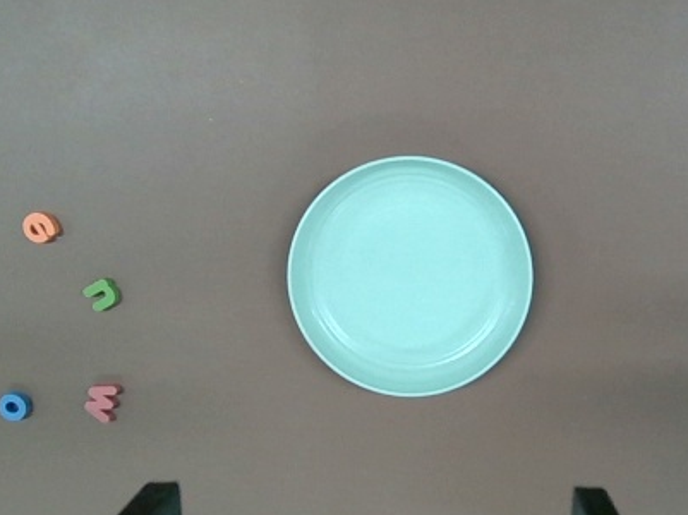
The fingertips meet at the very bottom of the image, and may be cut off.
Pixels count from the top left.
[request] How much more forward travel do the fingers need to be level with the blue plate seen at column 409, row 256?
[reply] 396mm or so.
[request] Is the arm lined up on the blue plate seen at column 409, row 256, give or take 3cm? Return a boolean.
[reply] true
